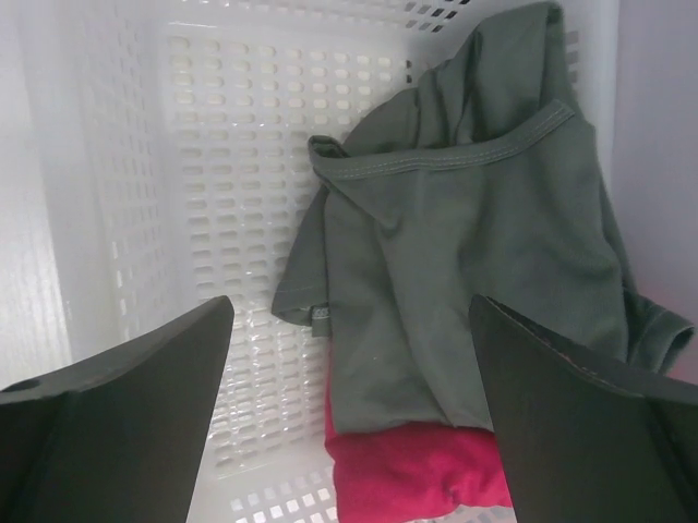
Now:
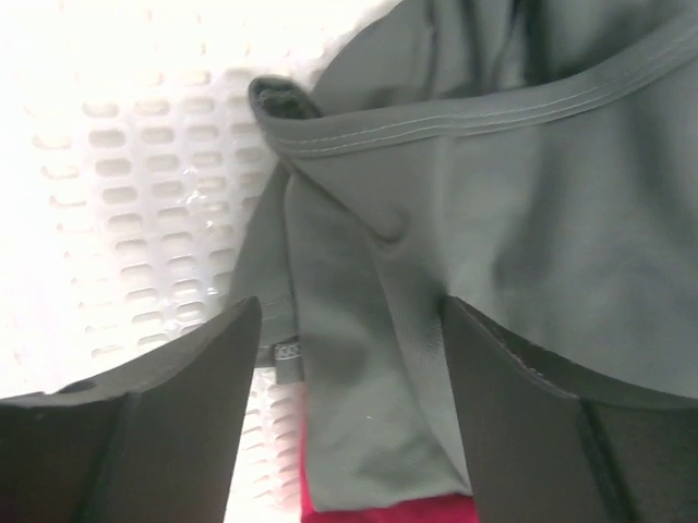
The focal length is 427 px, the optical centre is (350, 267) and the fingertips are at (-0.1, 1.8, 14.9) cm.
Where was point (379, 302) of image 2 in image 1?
[383, 277]
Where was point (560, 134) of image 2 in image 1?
[492, 171]
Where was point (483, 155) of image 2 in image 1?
[446, 183]
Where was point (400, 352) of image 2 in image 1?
[397, 312]
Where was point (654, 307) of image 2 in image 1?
[549, 273]
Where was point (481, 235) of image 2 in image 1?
[448, 233]
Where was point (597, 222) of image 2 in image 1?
[515, 223]
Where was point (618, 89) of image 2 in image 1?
[521, 145]
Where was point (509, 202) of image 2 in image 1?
[465, 212]
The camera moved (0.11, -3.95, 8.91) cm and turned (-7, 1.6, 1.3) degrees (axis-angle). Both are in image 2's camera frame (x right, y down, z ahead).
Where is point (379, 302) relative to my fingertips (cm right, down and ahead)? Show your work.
Match in image 1: (383, 277)
Lens distortion: small
With the camera's turn undone = (383, 277) rotated by (7, -1.6, -1.3) degrees = (371, 224)
Parallax in y = 224 - 302 = -78 px
Pixels from centre = 224 - 267 = -43 px
Depth = (focal length * move down - pixels from centre * move ahead) / parallax = (427 * (-3.95) - (-43) * 8.91) / (-78) = (-1686.65 - (-383.13)) / (-78) = -1303.52 / (-78) = 16.7 cm
Right of the camera = (x - centre x) * depth / focal length = (379 - 350) * 16.7 / 427 = 1.1 cm
Down from the camera = (y - centre y) * depth / focal length = (302 - 267) * 16.7 / 427 = 1.4 cm
From the fingertips = (right, down, depth) - fingertips = (1.1, 1.4, 16.7) - (-0.1, 1.8, 14.9) = (1.2, -0.4, 1.8) cm
Is that point where the fingertips would close? maybe
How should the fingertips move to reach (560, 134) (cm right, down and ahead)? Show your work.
Match in image 1: (492, 171)
Lens distortion: small
With the camera's turn undone = (492, 171) rotated by (7, -1.6, -1.3) degrees = (481, 112)
Parallax in x = 481 - 560 = -79 px
Pixels from centre = 481 - 350 = 131 px
Depth = (focal length * move right - pixels from centre * move ahead) / parallax = (427 * 0.11 - 131 * 8.91) / (-79) = (46.97 - 1167.21) / (-79) = -1120.24 / (-79) = 14.2 cm
Right of the camera = (x - centre x) * depth / focal length = (560 - 350) * 14.2 / 427 = 7.0 cm
Down from the camera = (y - centre y) * depth / focal length = (134 - 267) * 14.2 / 427 = -4.4 cm
From the fingertips = (right, down, depth) - fingertips = (7.0, -4.4, 14.2) - (-0.1, 1.8, 14.9) = (7.1, -6.2, -0.7) cm
Is that point where the fingertips would close? no
